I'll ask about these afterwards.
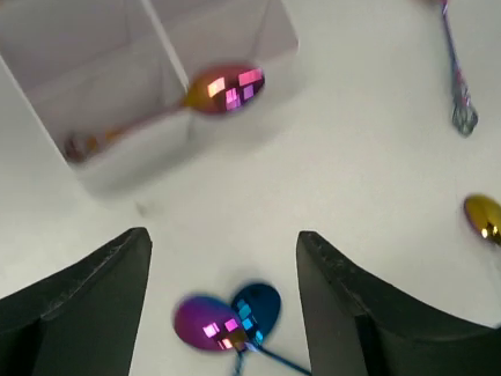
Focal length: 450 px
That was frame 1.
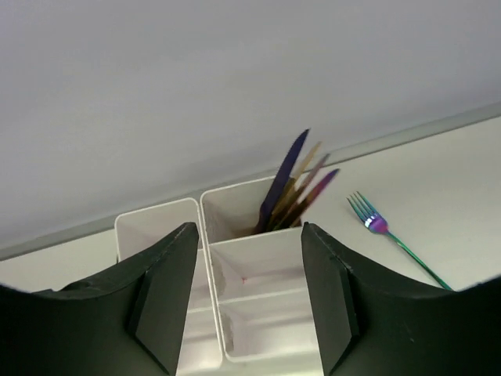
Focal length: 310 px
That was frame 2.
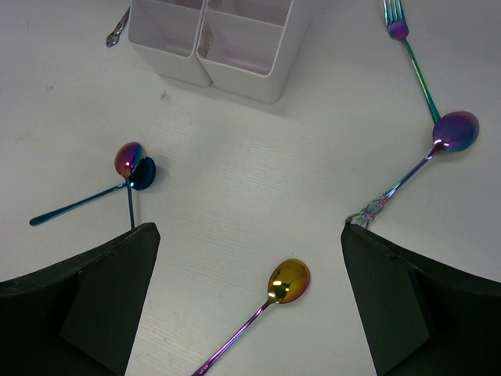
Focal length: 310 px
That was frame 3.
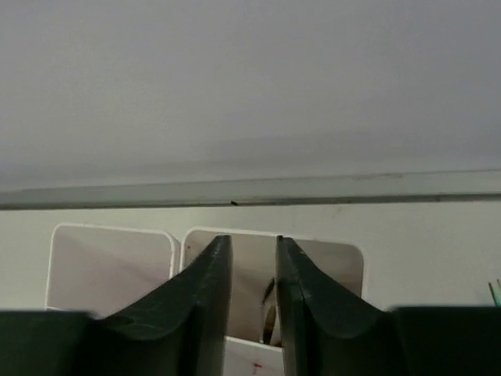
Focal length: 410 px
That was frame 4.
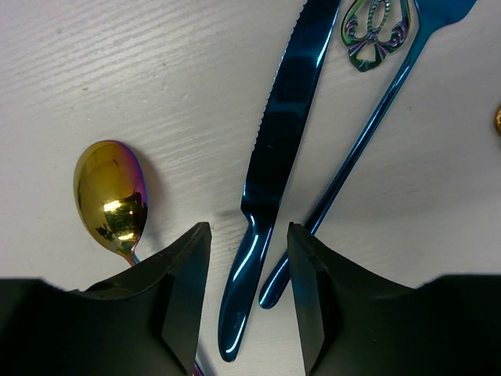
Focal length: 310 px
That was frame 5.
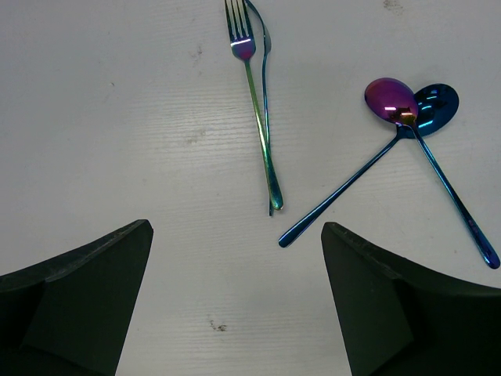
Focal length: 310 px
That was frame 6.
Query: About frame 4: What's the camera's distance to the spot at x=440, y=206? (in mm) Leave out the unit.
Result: 310
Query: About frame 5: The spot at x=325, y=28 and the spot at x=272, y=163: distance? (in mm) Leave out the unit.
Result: 61
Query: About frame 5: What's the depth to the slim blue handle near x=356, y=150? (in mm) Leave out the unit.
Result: 141
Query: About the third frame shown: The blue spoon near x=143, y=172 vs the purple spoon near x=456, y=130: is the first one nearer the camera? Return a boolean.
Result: False
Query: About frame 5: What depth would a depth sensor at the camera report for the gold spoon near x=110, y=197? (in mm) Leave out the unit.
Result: 143
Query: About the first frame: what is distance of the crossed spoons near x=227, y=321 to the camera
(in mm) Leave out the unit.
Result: 323
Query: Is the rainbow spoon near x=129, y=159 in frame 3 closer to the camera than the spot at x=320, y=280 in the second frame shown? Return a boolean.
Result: False
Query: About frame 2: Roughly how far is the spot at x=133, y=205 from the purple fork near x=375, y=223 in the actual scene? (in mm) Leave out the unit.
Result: 371
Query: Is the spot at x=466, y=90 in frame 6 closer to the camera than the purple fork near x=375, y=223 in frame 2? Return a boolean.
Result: True
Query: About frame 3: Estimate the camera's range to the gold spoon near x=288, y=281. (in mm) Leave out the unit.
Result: 338
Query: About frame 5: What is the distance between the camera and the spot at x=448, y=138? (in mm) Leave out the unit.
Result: 137
